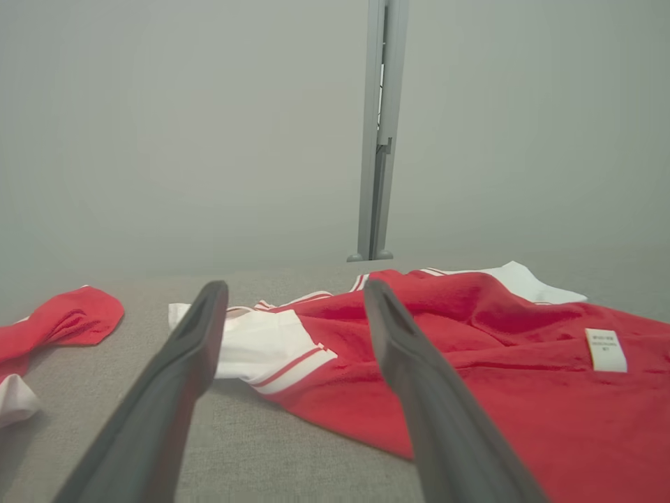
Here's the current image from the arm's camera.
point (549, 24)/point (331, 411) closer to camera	Point (331, 411).
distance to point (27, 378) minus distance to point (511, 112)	-0.499 m.
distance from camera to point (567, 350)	0.260 m.
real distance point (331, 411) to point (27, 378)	0.270 m.
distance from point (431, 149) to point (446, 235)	0.212 m.
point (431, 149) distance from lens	0.769 m.
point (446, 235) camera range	0.860 m.
